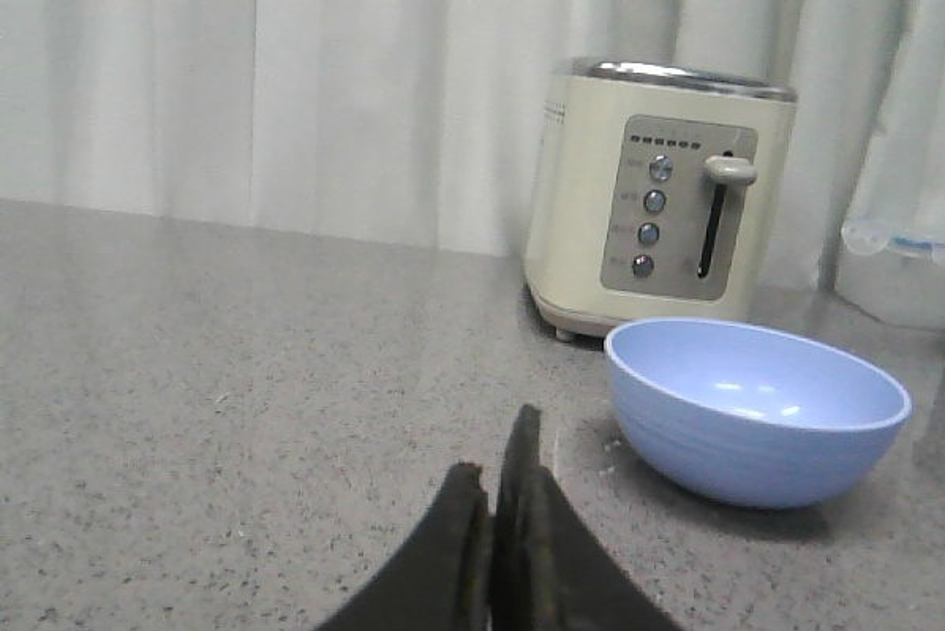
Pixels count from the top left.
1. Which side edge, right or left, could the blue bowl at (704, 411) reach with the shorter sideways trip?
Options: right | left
right
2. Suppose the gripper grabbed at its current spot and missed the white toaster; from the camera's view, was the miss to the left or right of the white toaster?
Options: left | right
left
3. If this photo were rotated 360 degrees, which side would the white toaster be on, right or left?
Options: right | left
right
